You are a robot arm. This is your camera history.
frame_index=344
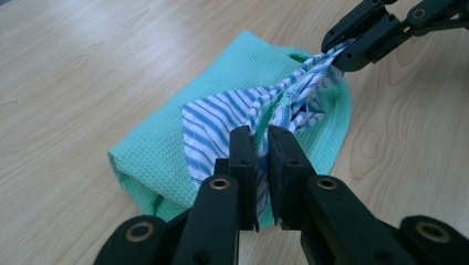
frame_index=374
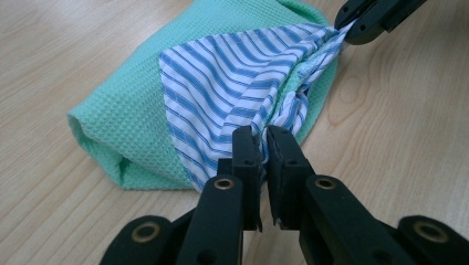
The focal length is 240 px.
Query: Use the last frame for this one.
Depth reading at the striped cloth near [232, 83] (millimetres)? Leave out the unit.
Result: 138
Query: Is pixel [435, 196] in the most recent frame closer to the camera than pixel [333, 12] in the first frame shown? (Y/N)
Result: Y.
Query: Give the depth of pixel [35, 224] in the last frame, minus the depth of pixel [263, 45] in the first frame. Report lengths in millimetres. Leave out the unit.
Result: -85
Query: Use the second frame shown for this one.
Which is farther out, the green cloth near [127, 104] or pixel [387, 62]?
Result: pixel [387, 62]
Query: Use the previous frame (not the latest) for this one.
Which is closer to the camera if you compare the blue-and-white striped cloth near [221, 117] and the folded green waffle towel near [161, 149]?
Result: folded green waffle towel
